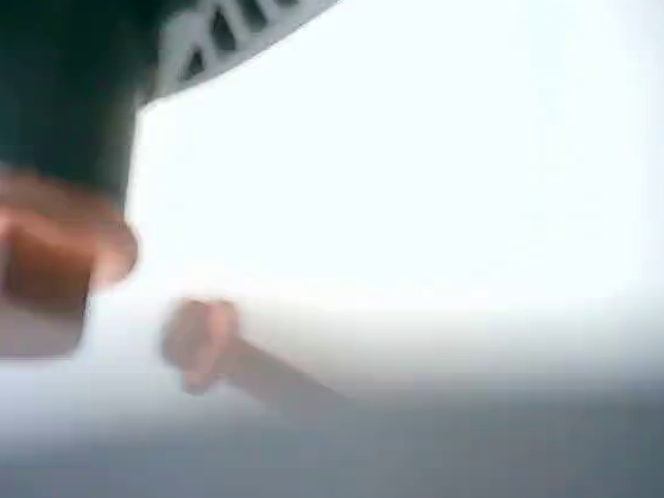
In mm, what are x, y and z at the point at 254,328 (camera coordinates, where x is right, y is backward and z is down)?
(-37, -256, 38)

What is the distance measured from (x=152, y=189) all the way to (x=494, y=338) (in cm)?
19.9

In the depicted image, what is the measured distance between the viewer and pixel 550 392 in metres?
0.238

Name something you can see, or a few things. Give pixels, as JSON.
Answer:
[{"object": "sleeve", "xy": [35, 81]}, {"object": "loose bolt", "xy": [236, 359]}]

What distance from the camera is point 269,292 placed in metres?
0.267

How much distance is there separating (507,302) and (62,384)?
0.210 meters

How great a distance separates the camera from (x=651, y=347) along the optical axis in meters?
0.250

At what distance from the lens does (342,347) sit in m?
0.250

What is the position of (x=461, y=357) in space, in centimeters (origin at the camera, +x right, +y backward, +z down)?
(5.8, -24.7, 4.9)

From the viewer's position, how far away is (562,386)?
23.9 cm

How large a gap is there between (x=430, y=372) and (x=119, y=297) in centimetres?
15.5

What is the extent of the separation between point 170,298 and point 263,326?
0.163 ft

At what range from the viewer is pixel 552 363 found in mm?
245

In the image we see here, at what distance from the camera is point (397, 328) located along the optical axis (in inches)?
10.04

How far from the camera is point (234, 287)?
269 mm
